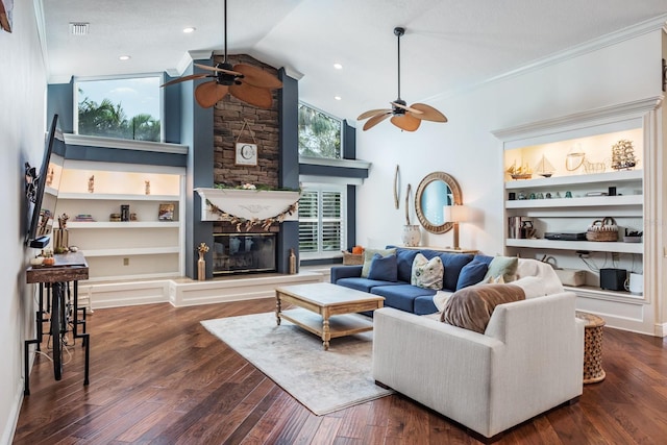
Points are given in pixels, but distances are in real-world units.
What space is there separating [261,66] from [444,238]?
4.19 meters

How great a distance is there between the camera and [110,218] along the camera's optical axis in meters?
6.83

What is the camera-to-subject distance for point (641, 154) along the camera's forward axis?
4.88 m

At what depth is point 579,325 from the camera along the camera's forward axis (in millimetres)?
2979

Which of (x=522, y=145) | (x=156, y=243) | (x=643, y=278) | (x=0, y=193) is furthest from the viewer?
(x=156, y=243)

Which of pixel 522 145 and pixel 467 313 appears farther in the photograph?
pixel 522 145

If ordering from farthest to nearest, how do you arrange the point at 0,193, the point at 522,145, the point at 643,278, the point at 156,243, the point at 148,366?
1. the point at 156,243
2. the point at 522,145
3. the point at 643,278
4. the point at 148,366
5. the point at 0,193

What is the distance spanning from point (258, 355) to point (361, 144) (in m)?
6.00

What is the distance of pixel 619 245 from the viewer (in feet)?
16.0

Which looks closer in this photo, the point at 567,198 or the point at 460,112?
the point at 567,198

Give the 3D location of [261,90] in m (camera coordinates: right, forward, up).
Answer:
(-0.68, 4.09, 1.24)

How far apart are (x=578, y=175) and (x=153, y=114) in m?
6.35

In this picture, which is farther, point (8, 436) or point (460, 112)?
point (460, 112)

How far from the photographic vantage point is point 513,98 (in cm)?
608

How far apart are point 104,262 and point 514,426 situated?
248 inches

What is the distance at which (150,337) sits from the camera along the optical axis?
4.65 meters

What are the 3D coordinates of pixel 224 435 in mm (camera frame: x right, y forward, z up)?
(-638, 2549, -1245)

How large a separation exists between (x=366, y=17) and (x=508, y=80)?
89.2 inches

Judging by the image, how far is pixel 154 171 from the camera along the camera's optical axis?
6.83 metres

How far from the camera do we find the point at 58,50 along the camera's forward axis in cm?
541

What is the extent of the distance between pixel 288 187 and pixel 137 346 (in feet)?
12.4

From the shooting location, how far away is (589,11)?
4.59 metres

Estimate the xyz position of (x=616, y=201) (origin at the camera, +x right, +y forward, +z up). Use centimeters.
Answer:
(318, 490, 23)
